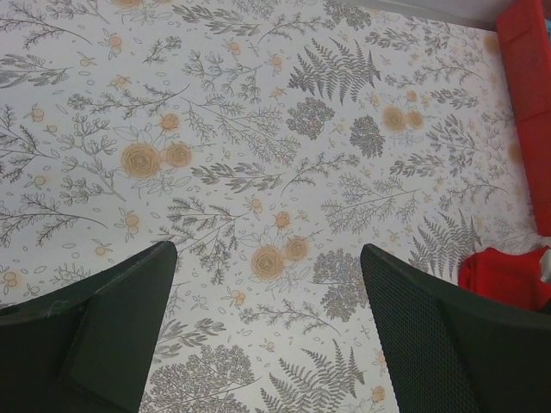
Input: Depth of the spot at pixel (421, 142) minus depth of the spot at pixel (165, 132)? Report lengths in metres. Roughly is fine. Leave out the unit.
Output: 0.13
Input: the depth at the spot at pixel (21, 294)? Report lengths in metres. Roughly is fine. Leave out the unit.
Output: 0.31
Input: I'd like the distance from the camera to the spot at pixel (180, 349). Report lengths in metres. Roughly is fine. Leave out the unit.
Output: 0.35
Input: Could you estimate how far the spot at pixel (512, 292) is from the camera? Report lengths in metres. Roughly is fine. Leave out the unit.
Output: 0.48
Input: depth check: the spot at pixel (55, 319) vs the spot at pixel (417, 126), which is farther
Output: spot at pixel (417, 126)
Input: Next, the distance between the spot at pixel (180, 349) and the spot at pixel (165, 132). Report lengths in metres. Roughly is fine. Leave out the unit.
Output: 0.24
